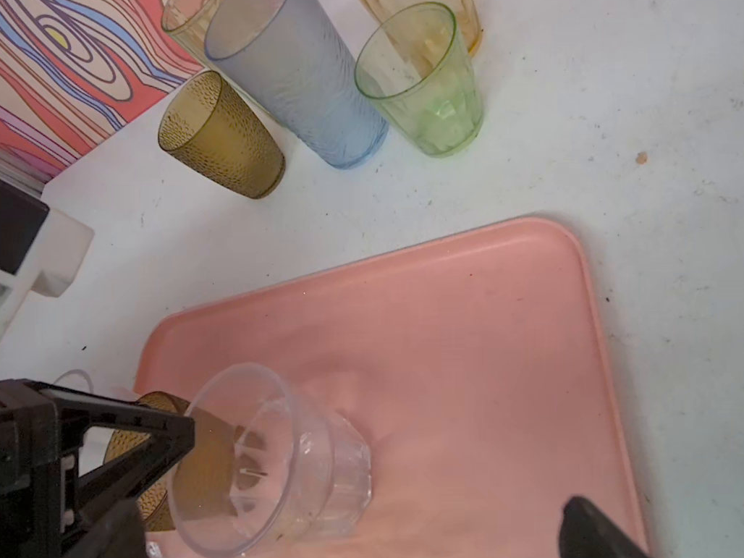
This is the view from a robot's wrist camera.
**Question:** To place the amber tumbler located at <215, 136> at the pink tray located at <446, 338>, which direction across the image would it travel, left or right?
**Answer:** right

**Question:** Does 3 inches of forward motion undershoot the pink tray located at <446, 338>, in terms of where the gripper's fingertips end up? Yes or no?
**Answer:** yes

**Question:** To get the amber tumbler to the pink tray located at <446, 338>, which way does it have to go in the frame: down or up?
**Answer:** down

